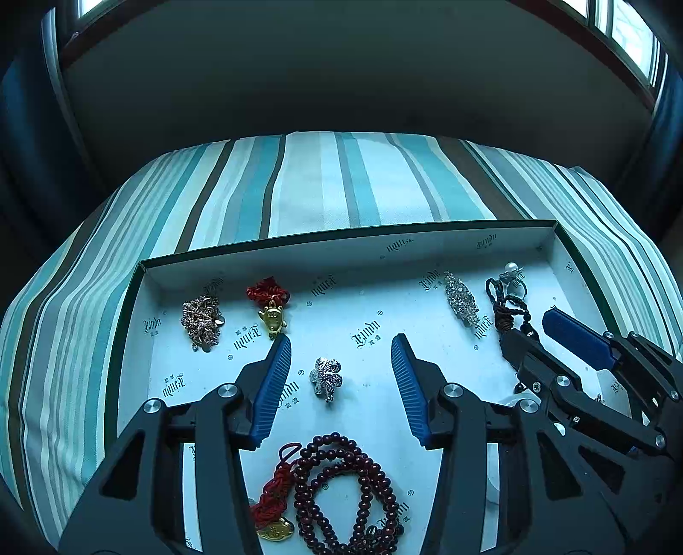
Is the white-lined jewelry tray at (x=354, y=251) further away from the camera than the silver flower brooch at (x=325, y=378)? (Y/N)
Y
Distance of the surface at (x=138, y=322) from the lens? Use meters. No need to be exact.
0.13 m
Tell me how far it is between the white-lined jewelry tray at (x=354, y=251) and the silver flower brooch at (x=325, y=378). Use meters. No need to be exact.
0.08 m
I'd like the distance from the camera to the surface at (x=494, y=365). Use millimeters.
139 mm
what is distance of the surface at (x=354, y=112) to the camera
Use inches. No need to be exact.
20 in
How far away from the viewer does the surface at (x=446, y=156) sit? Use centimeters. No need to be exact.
31 cm
